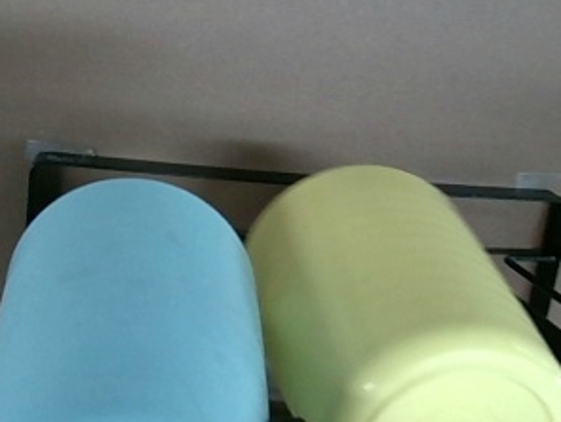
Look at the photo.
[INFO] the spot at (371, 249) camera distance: 20 centimeters
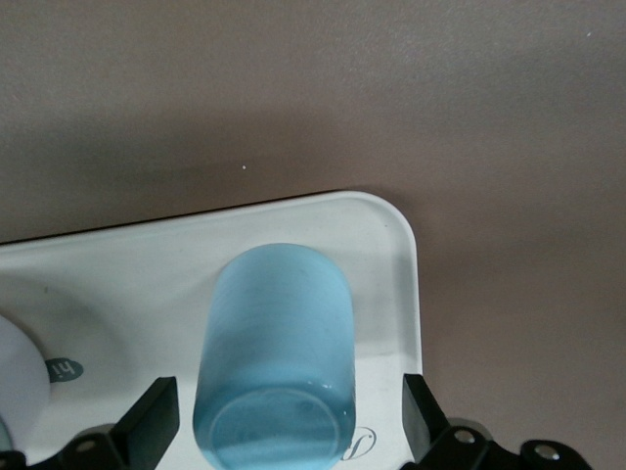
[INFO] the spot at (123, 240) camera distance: 19 centimeters
